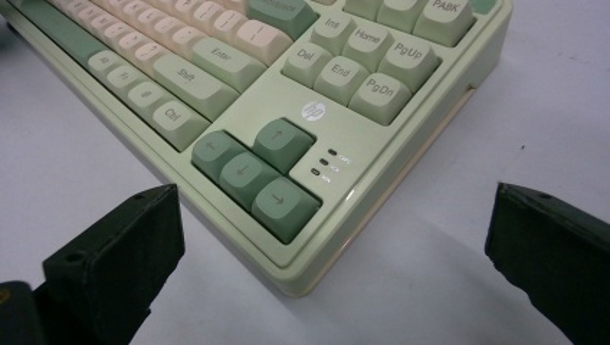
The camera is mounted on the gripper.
Which of the two, the surface at (128,210) or the arrow keys seen at (256,168), is further from the camera? Answer: arrow keys seen at (256,168)
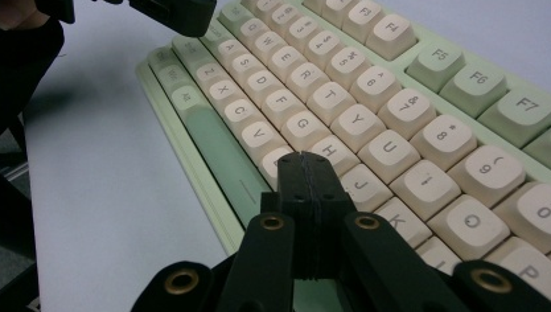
Which of the two, the long green space bar seen at (221,148) or the surface at (460,235), is further from the camera? Answer: long green space bar seen at (221,148)
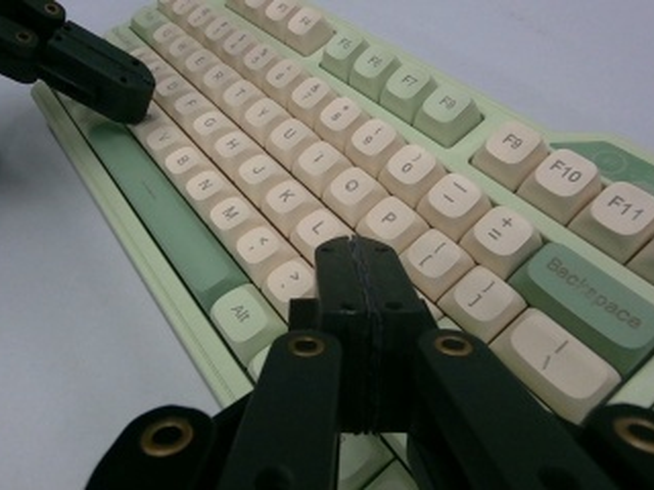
Which of the two, the surface at (117,258) or the surface at (97,411), is further from the camera? Answer: surface at (117,258)
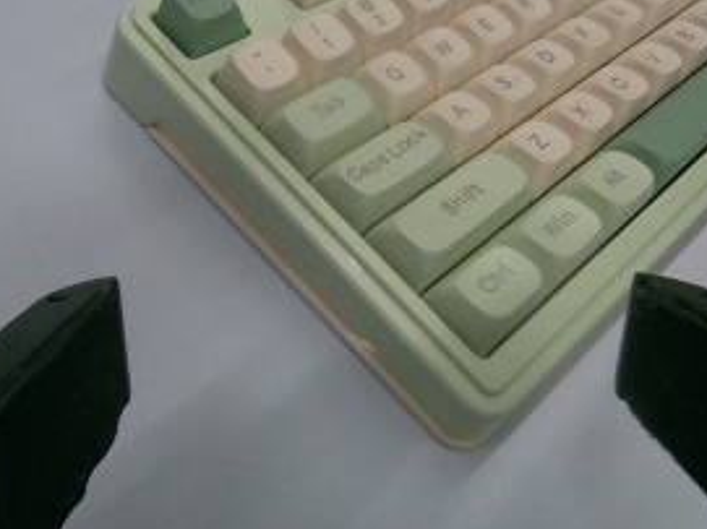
Which of the two, the surface at (82,459) or the Ctrl seen at (491,280), is further from the camera? Answer: Ctrl seen at (491,280)
